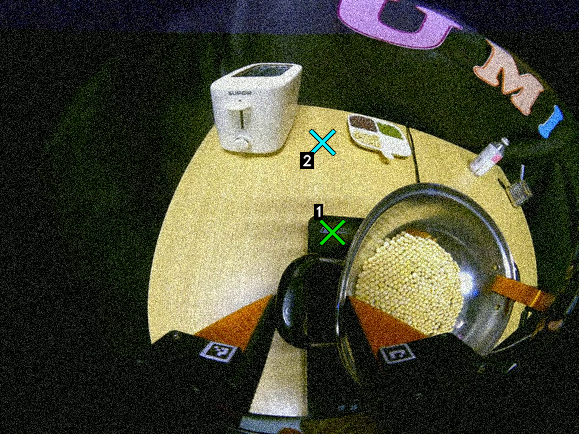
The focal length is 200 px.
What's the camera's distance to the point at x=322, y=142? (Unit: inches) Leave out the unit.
14.6
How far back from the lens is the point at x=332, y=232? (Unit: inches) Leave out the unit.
8.4
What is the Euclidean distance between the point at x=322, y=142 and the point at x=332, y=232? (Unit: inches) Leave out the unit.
10.1
